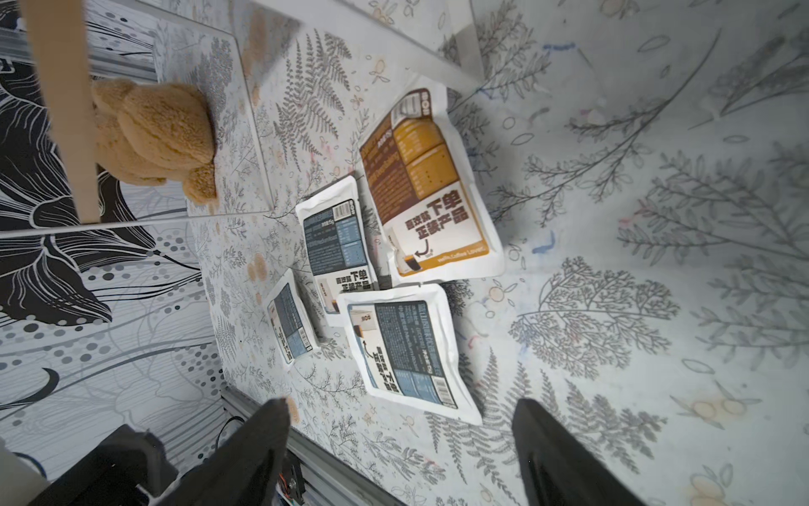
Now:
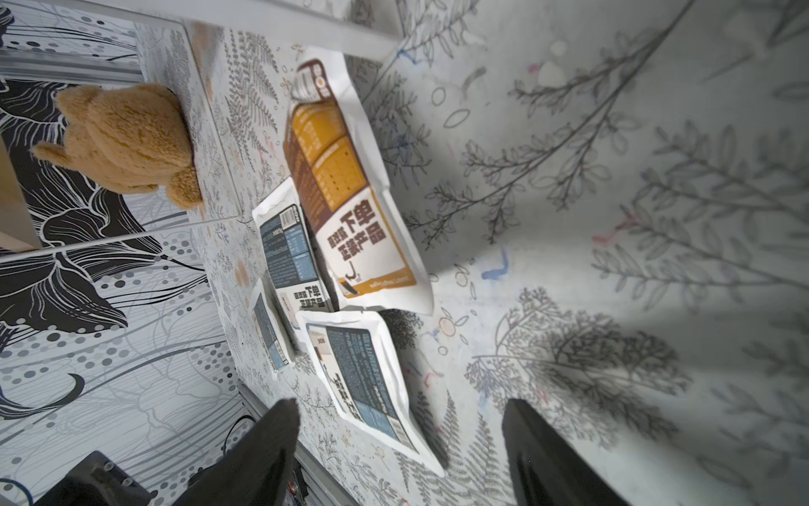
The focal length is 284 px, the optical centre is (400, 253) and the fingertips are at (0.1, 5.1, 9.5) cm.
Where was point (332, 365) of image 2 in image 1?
[375, 340]
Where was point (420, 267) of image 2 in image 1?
[495, 240]
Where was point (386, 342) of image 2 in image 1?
[442, 308]
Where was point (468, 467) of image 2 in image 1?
[503, 412]
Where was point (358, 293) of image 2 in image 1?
[420, 269]
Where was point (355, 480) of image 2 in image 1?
[373, 457]
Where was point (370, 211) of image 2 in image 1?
[457, 199]
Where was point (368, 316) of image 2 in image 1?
[426, 289]
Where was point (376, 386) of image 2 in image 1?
[425, 349]
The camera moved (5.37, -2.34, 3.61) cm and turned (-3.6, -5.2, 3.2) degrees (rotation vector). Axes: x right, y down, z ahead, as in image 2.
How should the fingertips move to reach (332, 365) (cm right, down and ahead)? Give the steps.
In image 1: (375, 340)
Lens distortion: small
Corrected for the turn = (375, 340) rotated by (3.6, 5.2, -3.2) degrees = (405, 321)
Parallax in x = 405 - 332 = 73 px
Pixels from centre = 405 - 400 = 5 px
Depth = (focal length × move right - pixels from centre × move ahead) / parallax = (284 × 5.37 - 5 × 3.61) / 73 = (1525.08 - 18.05) / 73 = 1507.03 / 73 = 20.6 cm
Right of the camera ≈ -5.0 cm
Down from the camera ≈ 7.7 cm
From the fingertips = (right, down, depth) - fingertips = (-5.0, 7.7, 20.6) - (0.1, 5.1, 9.5) = (-5.1, 2.6, 11.1) cm
Between the fingers? no
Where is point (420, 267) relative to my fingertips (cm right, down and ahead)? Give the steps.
In image 1: (495, 240)
Lens distortion: small
Corrected for the turn = (495, 240) rotated by (3.6, 5.2, -3.2) degrees = (524, 215)
Parallax in x = 524 - 420 = 104 px
Pixels from centre = 524 - 400 = 124 px
Depth = (focal length × move right - pixels from centre × move ahead) / parallax = (284 × 5.37 - 124 × 3.61) / 104 = (1525.08 - 447.64) / 104 = 1077.44 / 104 = 10.4 cm
Right of the camera = (x - centre x) × depth / focal length = (420 - 400) × 10.4 / 284 = 0.7 cm
Down from the camera = (y - centre y) × depth / focal length = (267 - 253) × 10.4 / 284 = 0.5 cm
From the fingertips = (right, down, depth) - fingertips = (0.7, 0.5, 10.4) - (0.1, 5.1, 9.5) = (0.6, -4.6, 0.9) cm
Between the fingers? no
